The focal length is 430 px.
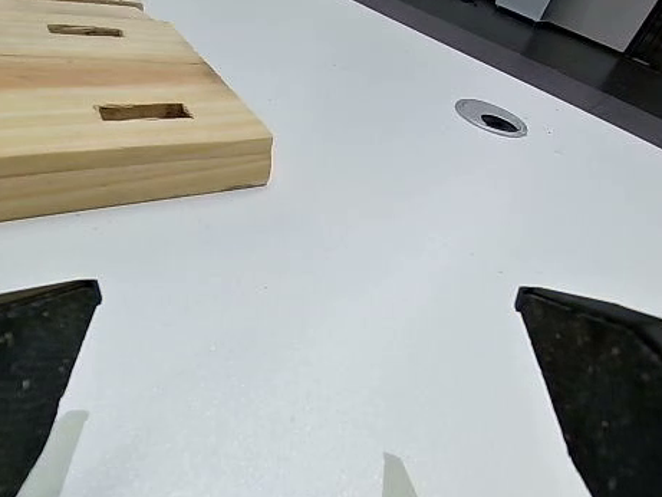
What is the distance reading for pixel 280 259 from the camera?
16.7 cm

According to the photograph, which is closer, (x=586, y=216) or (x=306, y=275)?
(x=306, y=275)

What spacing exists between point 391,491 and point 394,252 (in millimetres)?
96

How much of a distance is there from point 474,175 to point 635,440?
0.21 m

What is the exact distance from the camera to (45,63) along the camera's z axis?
185mm

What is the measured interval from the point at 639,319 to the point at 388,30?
42.7cm

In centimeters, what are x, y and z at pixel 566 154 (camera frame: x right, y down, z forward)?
(16.2, -6.5, 31.2)

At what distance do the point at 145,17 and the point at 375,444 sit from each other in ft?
0.87

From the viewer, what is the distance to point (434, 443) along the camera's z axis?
0.418 feet

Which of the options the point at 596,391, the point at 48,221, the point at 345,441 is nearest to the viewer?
the point at 596,391

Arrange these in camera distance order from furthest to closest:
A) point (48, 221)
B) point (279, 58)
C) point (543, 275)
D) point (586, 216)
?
point (279, 58)
point (586, 216)
point (543, 275)
point (48, 221)

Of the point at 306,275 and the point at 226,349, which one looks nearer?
the point at 226,349

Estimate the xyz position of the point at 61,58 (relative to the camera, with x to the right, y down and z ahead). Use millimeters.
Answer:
(-120, -85, 192)

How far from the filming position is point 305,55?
33.1 centimetres

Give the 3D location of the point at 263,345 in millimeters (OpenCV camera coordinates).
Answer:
(-22, 31, 137)

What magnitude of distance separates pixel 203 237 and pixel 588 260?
184 mm

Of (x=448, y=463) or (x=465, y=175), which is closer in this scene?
(x=448, y=463)

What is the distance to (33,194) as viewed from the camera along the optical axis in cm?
14.9

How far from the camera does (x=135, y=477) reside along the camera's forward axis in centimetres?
10.1

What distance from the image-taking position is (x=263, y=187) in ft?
0.65

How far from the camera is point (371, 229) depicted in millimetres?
195

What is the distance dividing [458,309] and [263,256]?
7.9 centimetres

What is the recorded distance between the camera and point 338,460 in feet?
0.39
